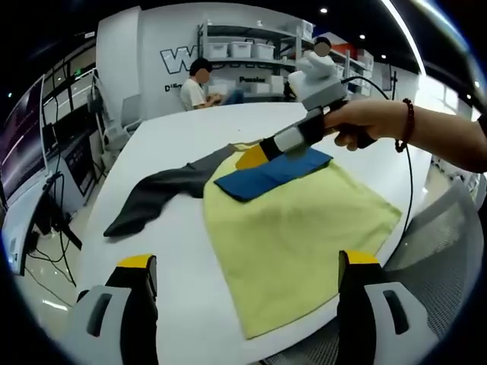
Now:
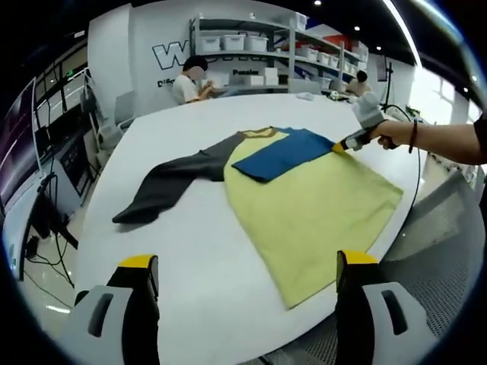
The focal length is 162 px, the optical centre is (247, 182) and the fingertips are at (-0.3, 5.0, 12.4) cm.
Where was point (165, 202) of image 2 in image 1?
[151, 213]
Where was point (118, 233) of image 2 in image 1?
[108, 243]
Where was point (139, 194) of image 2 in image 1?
[126, 206]
